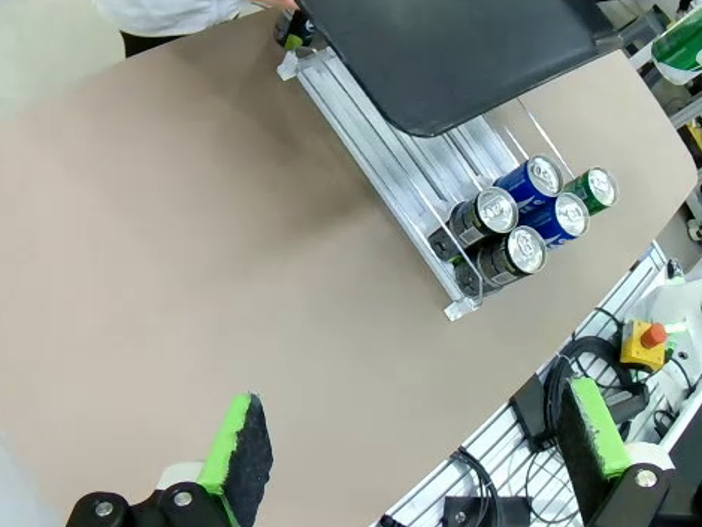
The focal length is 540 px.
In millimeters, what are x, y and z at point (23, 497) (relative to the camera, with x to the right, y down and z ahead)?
(-801, 574, 1063)

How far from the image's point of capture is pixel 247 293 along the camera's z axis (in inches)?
22.13

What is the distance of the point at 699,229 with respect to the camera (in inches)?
85.75

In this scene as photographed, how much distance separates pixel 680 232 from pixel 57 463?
2564mm

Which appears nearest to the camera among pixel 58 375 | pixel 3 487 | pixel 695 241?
pixel 58 375

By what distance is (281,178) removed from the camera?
611 millimetres

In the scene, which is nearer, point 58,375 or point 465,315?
point 58,375

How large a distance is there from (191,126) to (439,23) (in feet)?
0.974

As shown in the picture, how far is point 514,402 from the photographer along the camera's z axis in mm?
797

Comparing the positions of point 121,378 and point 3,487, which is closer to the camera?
point 121,378

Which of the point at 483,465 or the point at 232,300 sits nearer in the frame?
the point at 232,300

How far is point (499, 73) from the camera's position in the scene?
1.668ft

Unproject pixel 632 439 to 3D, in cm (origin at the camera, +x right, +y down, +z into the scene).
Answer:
(51.2, 32.8, 86.4)

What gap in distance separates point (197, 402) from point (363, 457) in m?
0.184

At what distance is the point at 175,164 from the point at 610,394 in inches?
31.24

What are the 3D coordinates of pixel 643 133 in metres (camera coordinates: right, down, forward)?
(0.547, -0.242, 0.893)

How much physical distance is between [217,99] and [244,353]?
29.6cm

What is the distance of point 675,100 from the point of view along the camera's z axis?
95.96 inches

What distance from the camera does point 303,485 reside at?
1.730ft

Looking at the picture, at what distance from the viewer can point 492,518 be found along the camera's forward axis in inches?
28.34

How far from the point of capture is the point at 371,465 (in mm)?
556

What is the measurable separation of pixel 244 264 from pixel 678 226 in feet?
7.690

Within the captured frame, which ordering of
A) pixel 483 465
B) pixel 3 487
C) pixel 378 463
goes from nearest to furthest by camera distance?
pixel 378 463
pixel 483 465
pixel 3 487
